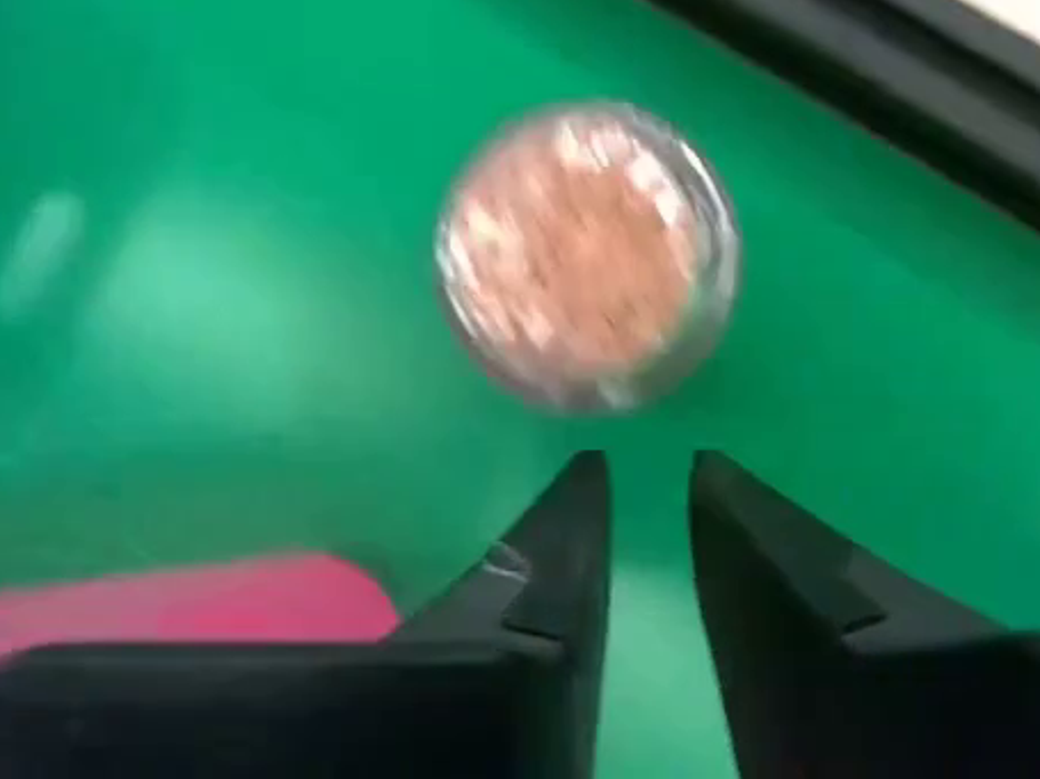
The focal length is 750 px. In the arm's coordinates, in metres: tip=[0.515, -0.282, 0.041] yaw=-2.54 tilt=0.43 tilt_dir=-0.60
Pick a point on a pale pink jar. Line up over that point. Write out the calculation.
Pale pink jar: pixel (586, 254)
Spot straight below the gripper: (677, 468)
Gap right in the picture: about -0.006 m
Gap up in the picture: about 0.028 m
Picture right, in the arm's axes = (cos(yaw), sin(yaw)) = (cos(-2.54), sin(-2.54)) = (-0.824, -0.566)
Picture up, in the arm's axes = (-sin(yaw), cos(yaw)) = (0.566, -0.824)
Move = gap right * picture right + gap up * picture up = -0.006 * (-0.824, -0.566) + 0.028 * (0.566, -0.824) = (0.021, -0.020) m
New position = tip + move = (0.515, -0.282) + (0.021, -0.020) = (0.536, -0.302) m
Distance to move = sqrt(0.021^2 + (-0.020)^2) = 0.029 m
Lined up to begin with (within 0.02 m)? 0.029 >= 0.02, so no
